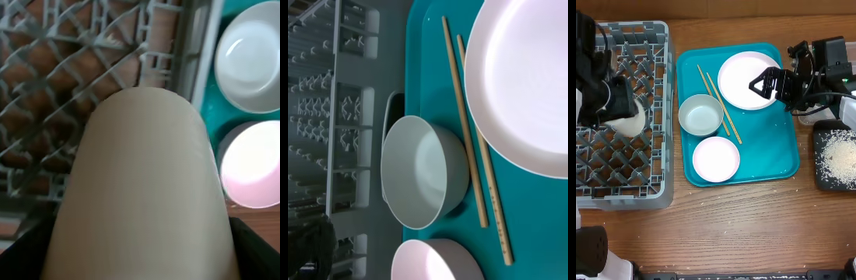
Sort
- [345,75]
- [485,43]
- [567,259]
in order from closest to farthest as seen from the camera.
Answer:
[567,259]
[485,43]
[345,75]

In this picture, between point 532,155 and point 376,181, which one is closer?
point 532,155

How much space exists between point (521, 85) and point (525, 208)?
11.1 centimetres

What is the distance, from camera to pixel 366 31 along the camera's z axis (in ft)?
1.035

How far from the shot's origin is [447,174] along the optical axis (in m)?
0.230

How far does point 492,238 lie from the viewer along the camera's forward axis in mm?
247

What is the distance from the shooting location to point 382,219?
13.80 inches

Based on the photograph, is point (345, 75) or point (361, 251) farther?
point (361, 251)

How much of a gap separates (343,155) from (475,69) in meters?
0.188

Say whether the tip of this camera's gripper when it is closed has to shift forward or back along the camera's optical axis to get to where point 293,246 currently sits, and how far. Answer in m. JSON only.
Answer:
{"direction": "back", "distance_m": 0.018}

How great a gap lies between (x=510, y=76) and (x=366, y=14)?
0.197 m

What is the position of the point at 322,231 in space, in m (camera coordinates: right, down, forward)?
(-0.036, 0.032, 0.091)

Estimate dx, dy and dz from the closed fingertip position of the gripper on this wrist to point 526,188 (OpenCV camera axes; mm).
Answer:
(79, 10, 125)

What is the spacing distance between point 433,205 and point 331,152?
0.135m

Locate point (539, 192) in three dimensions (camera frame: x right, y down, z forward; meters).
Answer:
(0.097, 0.046, 0.210)

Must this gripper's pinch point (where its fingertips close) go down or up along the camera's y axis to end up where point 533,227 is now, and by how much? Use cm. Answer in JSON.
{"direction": "down", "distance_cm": 4.3}

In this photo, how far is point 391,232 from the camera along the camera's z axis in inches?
14.19

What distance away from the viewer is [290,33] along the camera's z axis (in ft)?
1.997

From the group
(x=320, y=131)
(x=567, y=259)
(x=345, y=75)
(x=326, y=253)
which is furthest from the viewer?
(x=320, y=131)

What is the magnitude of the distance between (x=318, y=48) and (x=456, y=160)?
381mm

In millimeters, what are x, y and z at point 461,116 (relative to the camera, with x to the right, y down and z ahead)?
(37, -26, 274)

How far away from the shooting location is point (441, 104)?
30.6 cm

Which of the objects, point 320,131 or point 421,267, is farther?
point 320,131

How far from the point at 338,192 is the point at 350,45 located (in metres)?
0.176

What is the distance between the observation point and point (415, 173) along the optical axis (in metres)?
0.333

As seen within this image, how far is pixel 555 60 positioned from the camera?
0.197 meters

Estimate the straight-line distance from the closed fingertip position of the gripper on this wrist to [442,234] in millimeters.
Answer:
224
